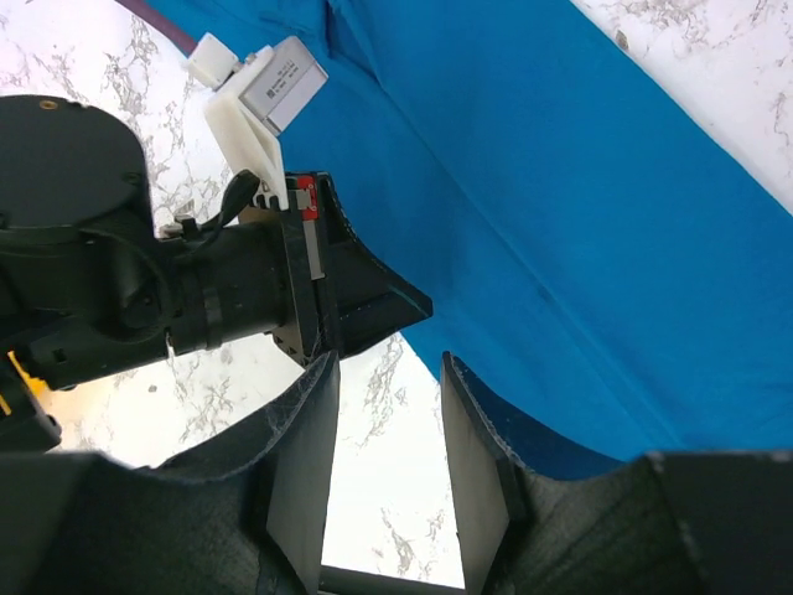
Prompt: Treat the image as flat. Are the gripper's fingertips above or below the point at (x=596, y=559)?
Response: above

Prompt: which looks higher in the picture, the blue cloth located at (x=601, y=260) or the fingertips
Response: the blue cloth located at (x=601, y=260)

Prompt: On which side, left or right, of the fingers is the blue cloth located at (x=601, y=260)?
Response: right

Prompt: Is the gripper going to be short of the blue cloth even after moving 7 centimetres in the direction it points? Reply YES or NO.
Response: YES

